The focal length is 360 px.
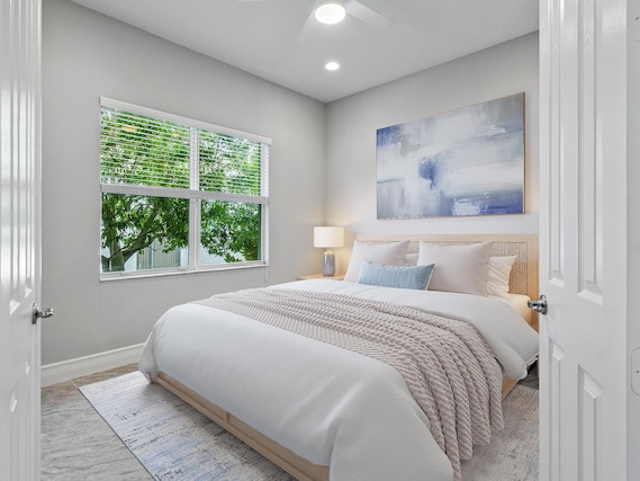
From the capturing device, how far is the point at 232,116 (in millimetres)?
3805

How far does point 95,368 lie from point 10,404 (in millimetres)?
2373

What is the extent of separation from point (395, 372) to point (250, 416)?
2.41 feet

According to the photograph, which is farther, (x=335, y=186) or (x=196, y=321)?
(x=335, y=186)

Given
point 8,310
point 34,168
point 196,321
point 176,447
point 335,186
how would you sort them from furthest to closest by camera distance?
point 335,186 → point 196,321 → point 176,447 → point 34,168 → point 8,310

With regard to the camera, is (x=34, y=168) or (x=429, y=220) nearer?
(x=34, y=168)

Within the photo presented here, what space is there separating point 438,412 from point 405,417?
0.23 m

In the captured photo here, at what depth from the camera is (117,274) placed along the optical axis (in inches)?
120

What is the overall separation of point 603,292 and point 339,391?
0.98 meters

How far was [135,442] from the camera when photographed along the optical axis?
1.93m

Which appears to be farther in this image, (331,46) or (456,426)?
(331,46)

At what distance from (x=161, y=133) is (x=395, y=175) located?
2.45 m

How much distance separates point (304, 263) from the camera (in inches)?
182

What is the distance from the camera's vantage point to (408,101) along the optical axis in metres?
4.03

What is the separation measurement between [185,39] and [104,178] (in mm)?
1448

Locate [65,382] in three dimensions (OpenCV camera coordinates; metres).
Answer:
(-1.90, 1.06, 2.67)

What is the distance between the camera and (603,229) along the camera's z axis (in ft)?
2.63

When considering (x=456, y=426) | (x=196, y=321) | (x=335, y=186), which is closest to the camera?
(x=456, y=426)

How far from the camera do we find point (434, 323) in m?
2.01

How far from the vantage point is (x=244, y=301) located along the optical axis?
8.28 feet

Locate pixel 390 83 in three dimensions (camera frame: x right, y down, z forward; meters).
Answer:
(0.81, -1.79, 4.18)

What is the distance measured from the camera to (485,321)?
218 cm

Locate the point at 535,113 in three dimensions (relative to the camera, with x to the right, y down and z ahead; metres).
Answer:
(1.86, -1.10, 3.17)
